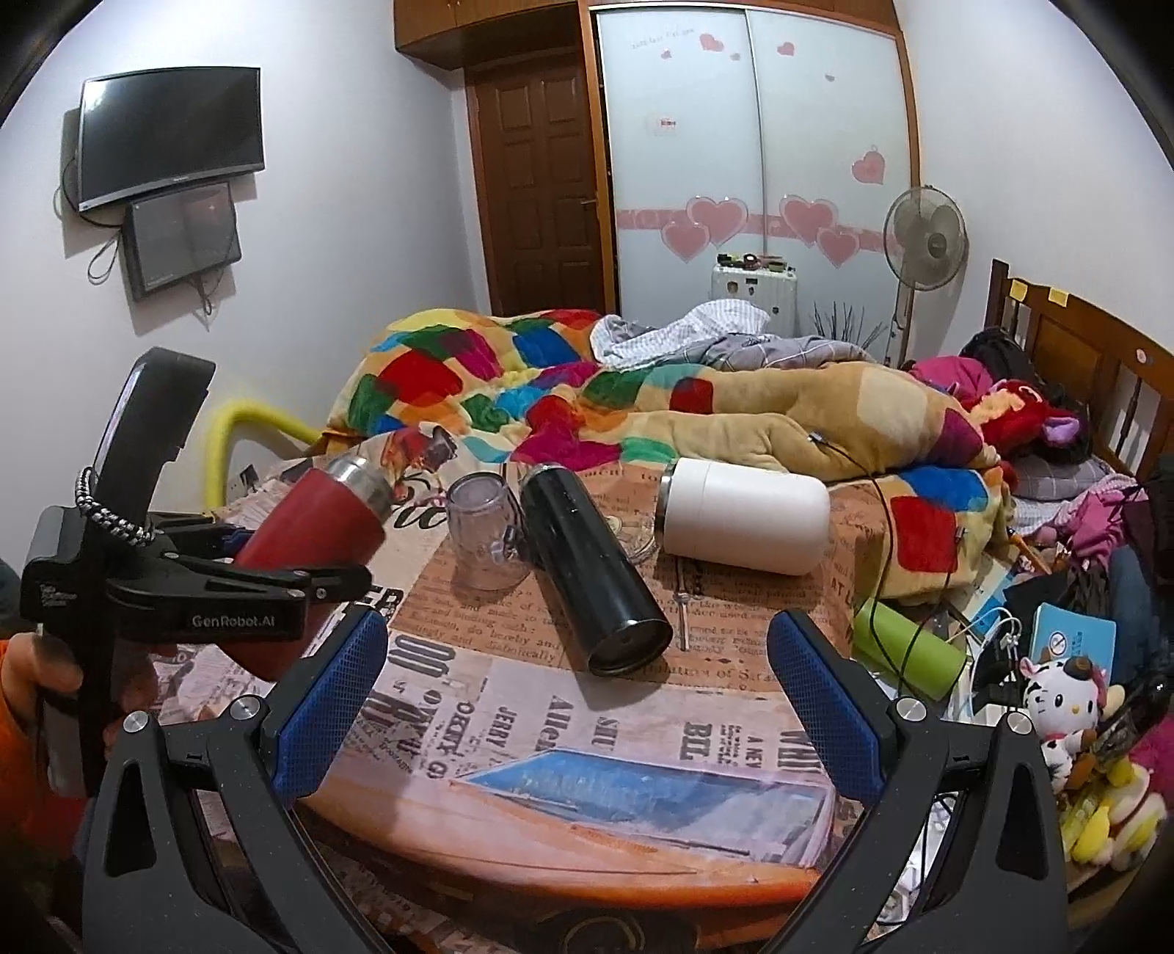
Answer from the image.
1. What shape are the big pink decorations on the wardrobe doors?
They are heart-shaped.
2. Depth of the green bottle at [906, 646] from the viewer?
39.5 cm
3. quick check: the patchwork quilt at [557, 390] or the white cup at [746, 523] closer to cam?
the white cup
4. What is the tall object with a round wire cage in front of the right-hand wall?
A standing electric fan
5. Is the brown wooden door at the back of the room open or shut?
The brown wooden door is shut.
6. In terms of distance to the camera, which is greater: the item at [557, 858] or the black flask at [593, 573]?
the black flask
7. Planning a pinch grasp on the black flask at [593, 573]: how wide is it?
5.8 cm
